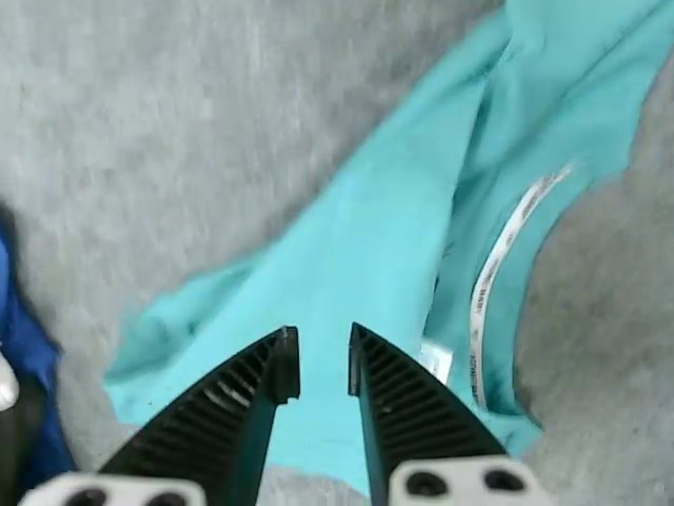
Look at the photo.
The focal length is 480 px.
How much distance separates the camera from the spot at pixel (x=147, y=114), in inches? 8.2
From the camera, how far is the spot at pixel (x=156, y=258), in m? 0.225
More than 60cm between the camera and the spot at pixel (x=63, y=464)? No
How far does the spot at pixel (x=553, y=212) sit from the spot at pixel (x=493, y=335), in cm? 6.0
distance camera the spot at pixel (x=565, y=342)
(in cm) 22.5
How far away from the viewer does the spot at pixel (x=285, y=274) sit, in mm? 197
